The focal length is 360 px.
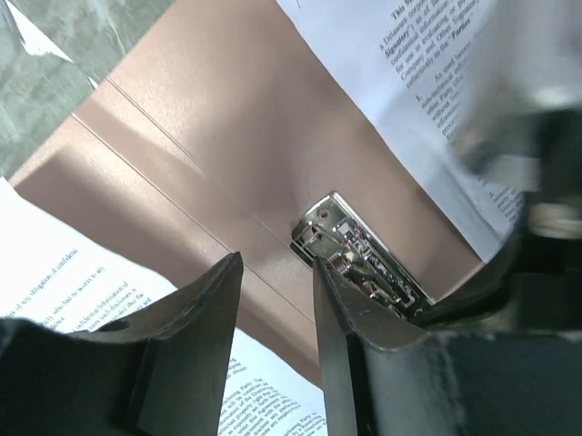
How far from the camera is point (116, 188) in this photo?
0.158 m

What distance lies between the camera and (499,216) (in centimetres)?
19.6

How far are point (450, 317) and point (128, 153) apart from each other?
0.168 meters

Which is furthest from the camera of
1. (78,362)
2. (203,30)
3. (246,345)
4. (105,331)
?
(246,345)

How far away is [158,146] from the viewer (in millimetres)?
155

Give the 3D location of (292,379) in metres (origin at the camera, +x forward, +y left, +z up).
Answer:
(0.208, -0.002, -0.093)

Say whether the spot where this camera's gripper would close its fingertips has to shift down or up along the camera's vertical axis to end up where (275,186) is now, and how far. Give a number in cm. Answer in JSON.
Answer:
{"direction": "up", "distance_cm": 3.4}

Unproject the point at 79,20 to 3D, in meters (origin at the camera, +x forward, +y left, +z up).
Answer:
(0.136, 0.081, 0.077)

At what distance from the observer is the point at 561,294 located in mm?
126

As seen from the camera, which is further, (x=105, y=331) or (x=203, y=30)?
(x=203, y=30)

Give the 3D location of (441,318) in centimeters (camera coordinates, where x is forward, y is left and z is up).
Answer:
(17.8, -7.6, -4.9)

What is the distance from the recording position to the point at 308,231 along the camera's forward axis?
0.179 metres

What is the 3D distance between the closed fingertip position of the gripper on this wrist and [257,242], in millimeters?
30

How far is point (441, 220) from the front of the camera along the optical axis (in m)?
0.190

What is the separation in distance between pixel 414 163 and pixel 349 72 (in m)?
0.055

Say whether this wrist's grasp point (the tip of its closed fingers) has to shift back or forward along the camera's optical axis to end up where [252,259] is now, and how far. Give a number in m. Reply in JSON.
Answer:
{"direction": "forward", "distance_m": 0.030}

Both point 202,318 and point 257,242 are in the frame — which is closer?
point 202,318

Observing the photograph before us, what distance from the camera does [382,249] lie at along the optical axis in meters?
0.190

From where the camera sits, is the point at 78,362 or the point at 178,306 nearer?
the point at 78,362

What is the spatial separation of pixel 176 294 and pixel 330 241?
0.100 m

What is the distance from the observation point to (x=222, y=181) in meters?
0.164

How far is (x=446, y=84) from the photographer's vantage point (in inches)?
6.57

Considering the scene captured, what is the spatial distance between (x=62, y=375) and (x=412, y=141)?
16.8 centimetres

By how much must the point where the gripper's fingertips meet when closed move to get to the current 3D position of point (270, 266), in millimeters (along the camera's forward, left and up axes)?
(33, 4, -6)

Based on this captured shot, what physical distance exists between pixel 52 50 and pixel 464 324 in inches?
8.39

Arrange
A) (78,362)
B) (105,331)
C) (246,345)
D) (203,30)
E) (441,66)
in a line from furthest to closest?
1. (246,345)
2. (441,66)
3. (203,30)
4. (105,331)
5. (78,362)

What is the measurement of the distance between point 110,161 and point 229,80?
6.2 cm
